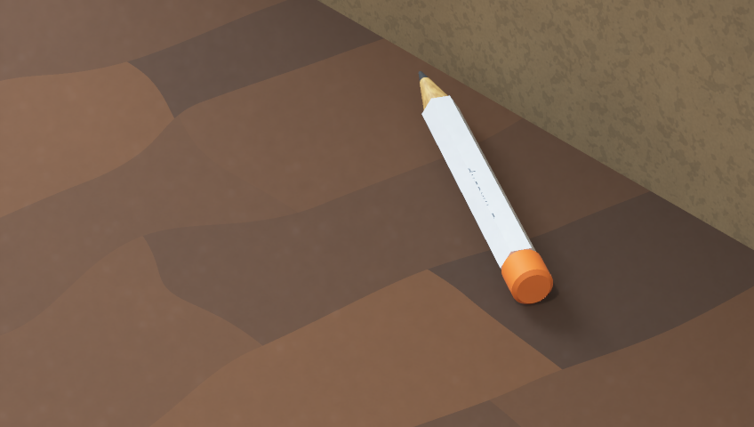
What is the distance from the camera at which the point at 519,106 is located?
1.875ft

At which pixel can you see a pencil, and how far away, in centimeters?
[485, 197], 52.5 centimeters

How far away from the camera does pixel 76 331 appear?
1.638ft

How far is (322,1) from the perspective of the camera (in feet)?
2.049

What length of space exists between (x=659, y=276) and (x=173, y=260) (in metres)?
0.122

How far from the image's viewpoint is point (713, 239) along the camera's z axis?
1.726 ft

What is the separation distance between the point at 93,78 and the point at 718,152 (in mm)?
185

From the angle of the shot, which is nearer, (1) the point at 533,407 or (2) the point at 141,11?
(1) the point at 533,407

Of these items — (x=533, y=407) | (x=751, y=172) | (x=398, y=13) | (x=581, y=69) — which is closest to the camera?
(x=533, y=407)

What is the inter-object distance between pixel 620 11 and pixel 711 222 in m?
0.060

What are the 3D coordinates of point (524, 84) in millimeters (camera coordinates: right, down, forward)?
(41, -35, 566)

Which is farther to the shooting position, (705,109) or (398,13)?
(398,13)

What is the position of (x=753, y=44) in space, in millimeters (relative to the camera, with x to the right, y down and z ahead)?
(90, -40, 493)

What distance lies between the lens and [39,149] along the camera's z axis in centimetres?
56.3

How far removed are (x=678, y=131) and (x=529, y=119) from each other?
0.188 ft

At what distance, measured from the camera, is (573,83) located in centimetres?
54.9

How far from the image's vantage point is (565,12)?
21.26 inches

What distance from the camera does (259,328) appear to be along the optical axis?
49.9cm
